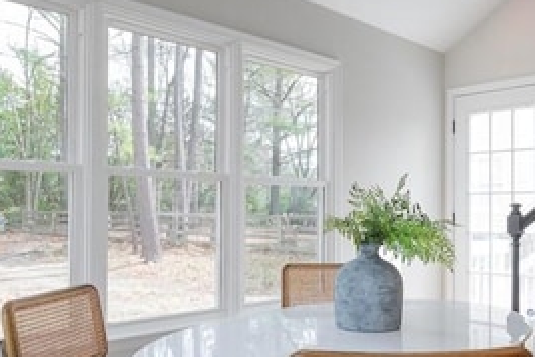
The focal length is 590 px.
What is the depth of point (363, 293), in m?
1.786
